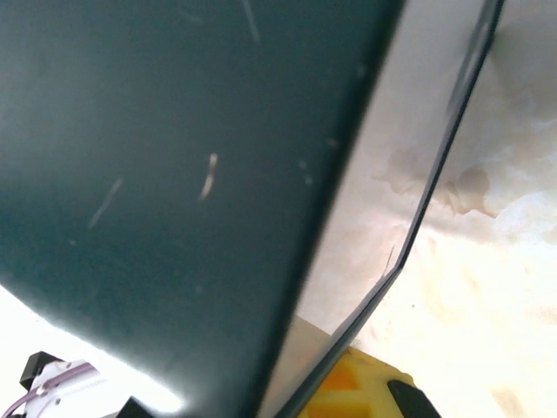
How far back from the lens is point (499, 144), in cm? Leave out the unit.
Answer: 16.7
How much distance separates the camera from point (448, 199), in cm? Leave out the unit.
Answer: 21.8
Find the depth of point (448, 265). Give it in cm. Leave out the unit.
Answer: 22.5
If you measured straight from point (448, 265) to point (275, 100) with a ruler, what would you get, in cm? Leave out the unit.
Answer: 22.1
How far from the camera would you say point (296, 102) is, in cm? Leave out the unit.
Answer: 4.1
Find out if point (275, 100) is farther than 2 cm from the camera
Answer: Yes
